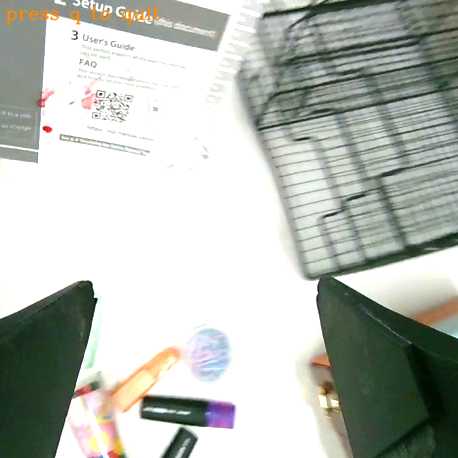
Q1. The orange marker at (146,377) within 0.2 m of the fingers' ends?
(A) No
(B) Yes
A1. (A) No

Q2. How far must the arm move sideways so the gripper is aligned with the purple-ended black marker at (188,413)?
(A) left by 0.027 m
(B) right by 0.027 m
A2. (A) left by 0.027 m

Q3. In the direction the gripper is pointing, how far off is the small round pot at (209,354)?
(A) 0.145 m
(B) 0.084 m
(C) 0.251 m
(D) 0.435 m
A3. (B) 0.084 m

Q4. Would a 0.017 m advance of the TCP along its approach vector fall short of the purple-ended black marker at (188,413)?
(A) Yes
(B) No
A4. (A) Yes

